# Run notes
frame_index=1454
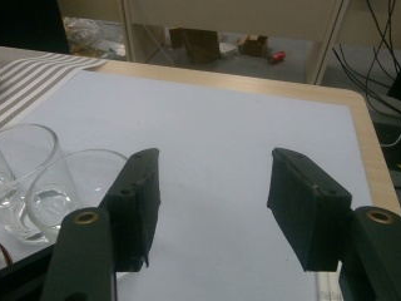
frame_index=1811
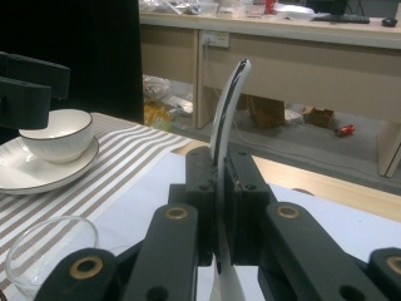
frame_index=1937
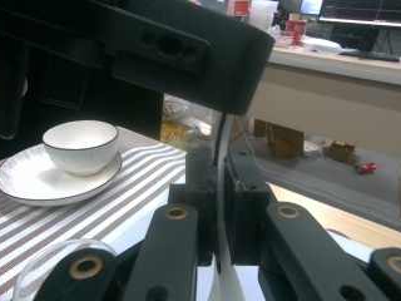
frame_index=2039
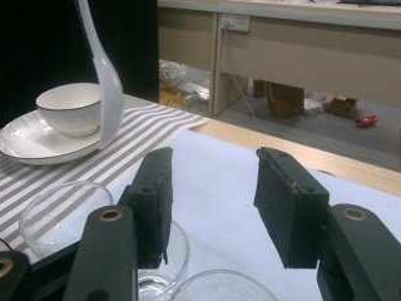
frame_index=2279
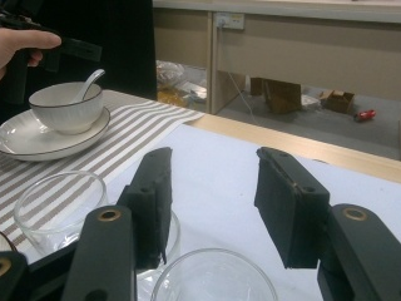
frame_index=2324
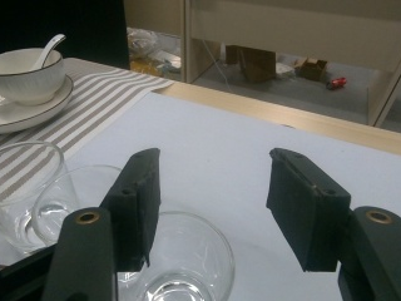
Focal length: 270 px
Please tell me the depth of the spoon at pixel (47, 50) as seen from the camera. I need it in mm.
Close to 439mm.
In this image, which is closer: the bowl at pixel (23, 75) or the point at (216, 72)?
The bowl at pixel (23, 75).
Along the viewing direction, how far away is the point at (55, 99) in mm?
The camera is 430mm from the point at (55, 99).
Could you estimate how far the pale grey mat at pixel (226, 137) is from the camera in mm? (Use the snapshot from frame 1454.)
It's about 354mm away.
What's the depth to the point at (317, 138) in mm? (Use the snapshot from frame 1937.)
2227mm or so.
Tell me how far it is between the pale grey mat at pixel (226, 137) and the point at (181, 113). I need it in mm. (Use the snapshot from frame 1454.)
Roughly 80mm in a straight line.
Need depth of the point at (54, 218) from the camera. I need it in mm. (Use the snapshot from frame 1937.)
That's 359mm.
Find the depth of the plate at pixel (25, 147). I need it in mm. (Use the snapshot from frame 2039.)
Roughly 426mm.
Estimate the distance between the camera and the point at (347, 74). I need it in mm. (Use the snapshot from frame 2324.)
Somewhere near 2149mm.
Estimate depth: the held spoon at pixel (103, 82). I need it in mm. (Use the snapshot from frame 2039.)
Roughly 160mm.
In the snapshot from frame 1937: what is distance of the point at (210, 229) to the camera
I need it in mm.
The camera is 78mm from the point at (210, 229).
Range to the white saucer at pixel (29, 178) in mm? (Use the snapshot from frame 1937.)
Close to 419mm.
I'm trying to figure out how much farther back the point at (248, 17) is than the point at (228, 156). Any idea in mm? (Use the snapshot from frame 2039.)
By about 1097mm.
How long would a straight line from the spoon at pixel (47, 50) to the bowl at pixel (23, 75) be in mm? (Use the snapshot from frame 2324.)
93mm
